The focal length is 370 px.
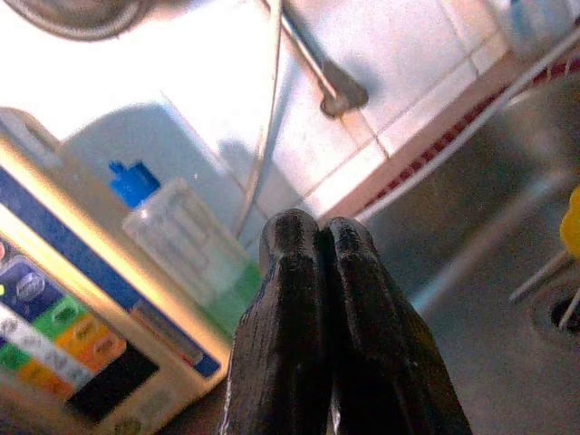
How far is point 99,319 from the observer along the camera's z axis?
10.70 inches

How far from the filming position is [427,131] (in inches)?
20.07

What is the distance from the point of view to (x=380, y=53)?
49.5 cm

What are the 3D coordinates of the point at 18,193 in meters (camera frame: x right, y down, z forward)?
(-0.185, -0.016, 0.242)

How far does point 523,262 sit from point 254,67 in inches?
15.62

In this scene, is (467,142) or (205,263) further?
(467,142)

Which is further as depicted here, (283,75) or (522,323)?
(283,75)

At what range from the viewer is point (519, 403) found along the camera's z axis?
12.58 inches

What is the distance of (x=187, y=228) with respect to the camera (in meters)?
0.278

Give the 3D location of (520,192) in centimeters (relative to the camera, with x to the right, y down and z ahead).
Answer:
(29.6, -3.3, 47.4)

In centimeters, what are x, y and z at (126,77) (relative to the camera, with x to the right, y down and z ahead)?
(-19.2, -16.0, 41.2)

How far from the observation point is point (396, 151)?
523mm

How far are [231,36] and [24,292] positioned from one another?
344 mm

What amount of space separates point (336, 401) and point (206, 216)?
24.3 cm

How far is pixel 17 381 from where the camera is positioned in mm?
257

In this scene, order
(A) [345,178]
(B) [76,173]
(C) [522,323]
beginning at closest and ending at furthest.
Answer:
(B) [76,173]
(C) [522,323]
(A) [345,178]

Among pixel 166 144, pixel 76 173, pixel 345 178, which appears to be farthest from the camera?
pixel 345 178

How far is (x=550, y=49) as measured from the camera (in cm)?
45.4

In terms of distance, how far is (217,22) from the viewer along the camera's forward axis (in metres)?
0.429

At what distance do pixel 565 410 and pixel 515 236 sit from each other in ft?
0.693

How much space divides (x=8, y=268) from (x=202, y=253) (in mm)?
131

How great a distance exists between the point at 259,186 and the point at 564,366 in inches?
14.44

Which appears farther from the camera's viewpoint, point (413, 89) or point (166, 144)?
point (413, 89)
